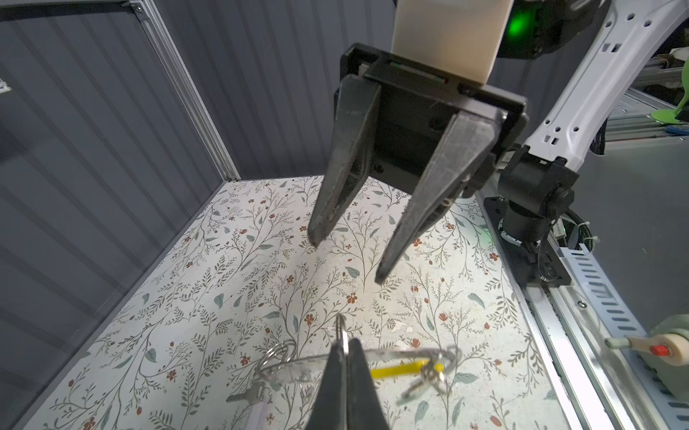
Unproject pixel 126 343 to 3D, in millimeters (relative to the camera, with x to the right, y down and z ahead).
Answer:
(-375, 206, 414)

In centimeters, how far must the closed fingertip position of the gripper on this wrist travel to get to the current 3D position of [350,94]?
11.0

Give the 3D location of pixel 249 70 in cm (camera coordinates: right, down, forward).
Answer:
(-24.5, -35.0, 62.4)

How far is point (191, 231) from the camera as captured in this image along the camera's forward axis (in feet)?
2.024

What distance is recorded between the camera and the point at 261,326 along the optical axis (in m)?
0.397

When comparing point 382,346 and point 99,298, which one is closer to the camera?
point 382,346

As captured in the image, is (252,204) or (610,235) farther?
(252,204)

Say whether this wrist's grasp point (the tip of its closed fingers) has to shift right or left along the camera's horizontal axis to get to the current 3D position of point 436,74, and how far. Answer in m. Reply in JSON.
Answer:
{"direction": "right", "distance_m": 0.047}

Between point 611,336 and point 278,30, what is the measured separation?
775mm

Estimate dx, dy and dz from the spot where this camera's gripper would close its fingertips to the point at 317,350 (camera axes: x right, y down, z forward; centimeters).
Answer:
(-3.9, 13.4, 26.1)

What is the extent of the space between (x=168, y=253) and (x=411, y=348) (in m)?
0.566

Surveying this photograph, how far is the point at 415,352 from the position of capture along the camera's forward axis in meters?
0.319

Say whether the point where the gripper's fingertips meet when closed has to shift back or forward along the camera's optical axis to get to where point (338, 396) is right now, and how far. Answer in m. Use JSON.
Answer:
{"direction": "back", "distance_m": 0.027}

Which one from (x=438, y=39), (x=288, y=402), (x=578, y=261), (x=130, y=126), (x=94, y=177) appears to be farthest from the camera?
(x=130, y=126)

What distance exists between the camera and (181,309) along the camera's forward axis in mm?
445

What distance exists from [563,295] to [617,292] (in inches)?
2.81

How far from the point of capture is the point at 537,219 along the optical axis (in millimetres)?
377

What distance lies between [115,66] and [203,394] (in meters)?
0.628

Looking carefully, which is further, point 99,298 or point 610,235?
point 99,298

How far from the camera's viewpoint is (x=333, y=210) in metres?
0.116

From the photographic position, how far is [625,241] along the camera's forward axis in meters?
0.398

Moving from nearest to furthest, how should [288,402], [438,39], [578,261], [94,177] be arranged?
[438,39] → [288,402] → [578,261] → [94,177]

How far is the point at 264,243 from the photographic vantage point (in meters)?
0.540

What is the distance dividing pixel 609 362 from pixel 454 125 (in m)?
0.379

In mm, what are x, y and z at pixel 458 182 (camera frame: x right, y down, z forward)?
(52, -14, 110)

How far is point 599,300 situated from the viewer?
0.339 metres

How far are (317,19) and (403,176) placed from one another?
21.51 inches
